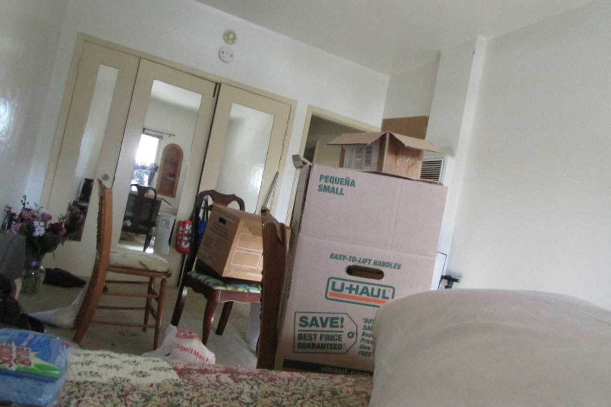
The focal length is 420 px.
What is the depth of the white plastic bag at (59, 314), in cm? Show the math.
Opposite edges: (29, 315), (87, 285)
Physical size ≈ 35.0 cm
Size in the image = √((87 − 29)² + (315 − 285)²) = 65 px
Distance from the camera = focal length × physical size ÷ size in the image = 420 × 35.0 ÷ 65 = 226.2 cm
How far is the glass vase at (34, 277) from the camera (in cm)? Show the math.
Opposite edges: (38, 260), (28, 294)
Physical size ≈ 23.7 cm
Size in the image = √((38 − 28)² + (294 − 260)²) = 35 px
Distance from the camera = focal length × physical size ÷ size in the image = 420 × 23.7 ÷ 35 = 284.4 cm
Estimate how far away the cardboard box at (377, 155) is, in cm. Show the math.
Opposite edges: (339, 135), (440, 151)
Physical size ≈ 32.5 cm
Size in the image = √((440 − 339)² + (151 − 135)²) = 102 px
Distance from the camera = focal length × physical size ÷ size in the image = 420 × 32.5 ÷ 102 = 133.8 cm
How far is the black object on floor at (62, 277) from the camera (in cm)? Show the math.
Opposite edges: (44, 275), (86, 282)
Physical size ≈ 31.7 cm
Size in the image = √((86 − 44)² + (282 − 275)²) = 43 px
Distance from the camera = focal length × physical size ÷ size in the image = 420 × 31.7 ÷ 43 = 309.6 cm
